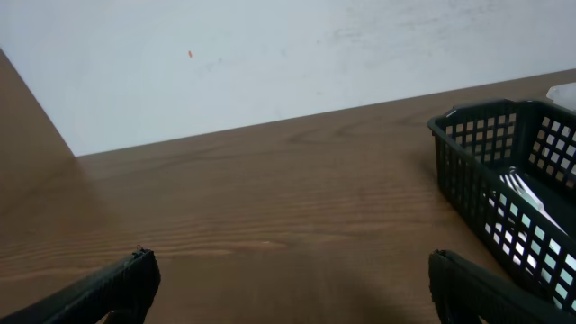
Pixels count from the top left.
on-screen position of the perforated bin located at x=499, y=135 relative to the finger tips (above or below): above
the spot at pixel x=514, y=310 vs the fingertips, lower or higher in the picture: lower
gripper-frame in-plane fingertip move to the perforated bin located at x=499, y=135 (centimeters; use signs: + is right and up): [+25.5, -5.3]
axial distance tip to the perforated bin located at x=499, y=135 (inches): 10.3
